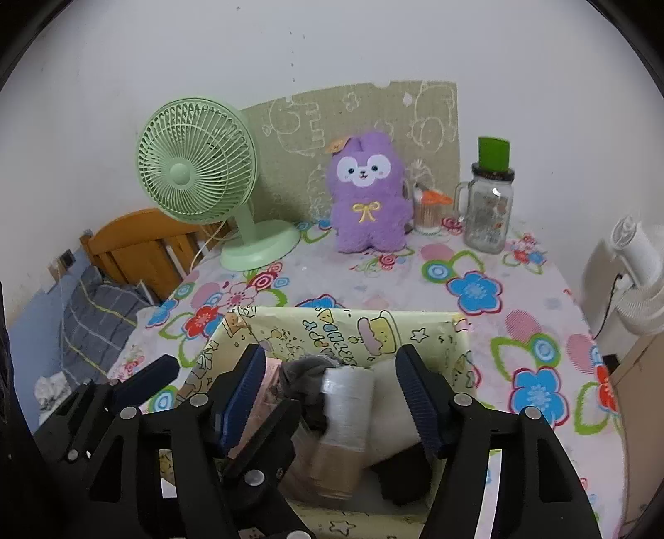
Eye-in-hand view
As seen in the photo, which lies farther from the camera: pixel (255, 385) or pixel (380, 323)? Pixel (380, 323).
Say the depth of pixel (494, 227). 0.331 meters.
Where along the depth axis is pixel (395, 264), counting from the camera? 0.388 meters.
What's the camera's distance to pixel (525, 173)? 0.374 meters.
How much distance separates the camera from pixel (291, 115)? 0.424 meters.
